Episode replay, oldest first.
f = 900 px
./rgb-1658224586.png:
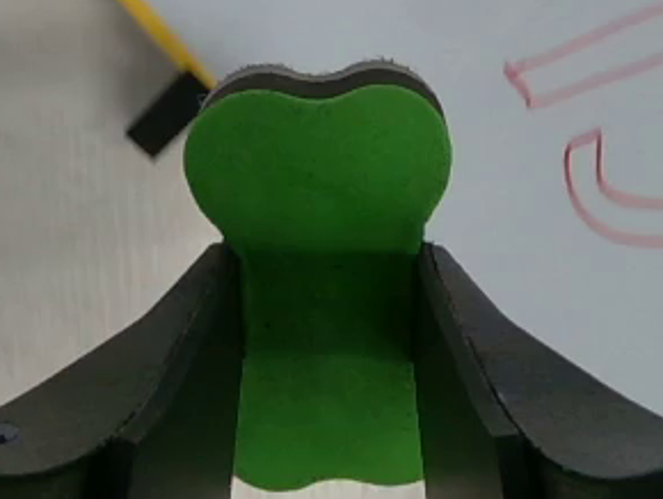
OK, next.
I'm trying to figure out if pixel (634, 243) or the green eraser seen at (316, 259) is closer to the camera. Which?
green eraser seen at (316, 259)
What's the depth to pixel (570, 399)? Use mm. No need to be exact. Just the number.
85
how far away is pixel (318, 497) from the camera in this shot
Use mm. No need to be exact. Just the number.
328
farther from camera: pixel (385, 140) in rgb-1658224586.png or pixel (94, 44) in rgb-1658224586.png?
pixel (94, 44) in rgb-1658224586.png
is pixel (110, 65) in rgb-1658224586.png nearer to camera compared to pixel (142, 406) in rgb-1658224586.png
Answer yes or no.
no
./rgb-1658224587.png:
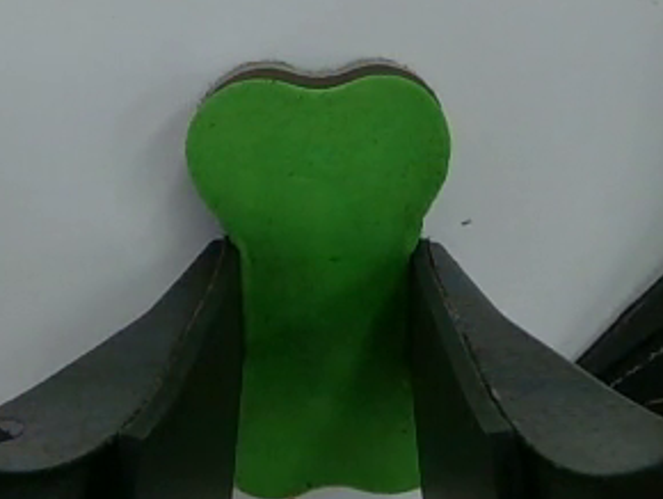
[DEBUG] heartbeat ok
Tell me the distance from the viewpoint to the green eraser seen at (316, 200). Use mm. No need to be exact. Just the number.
137
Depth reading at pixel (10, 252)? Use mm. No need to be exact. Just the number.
157
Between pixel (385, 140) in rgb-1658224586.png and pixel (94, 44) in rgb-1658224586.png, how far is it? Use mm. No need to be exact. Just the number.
177
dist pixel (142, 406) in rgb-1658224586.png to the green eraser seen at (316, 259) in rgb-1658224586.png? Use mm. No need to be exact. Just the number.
57
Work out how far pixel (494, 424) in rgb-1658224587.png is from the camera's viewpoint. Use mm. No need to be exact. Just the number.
79
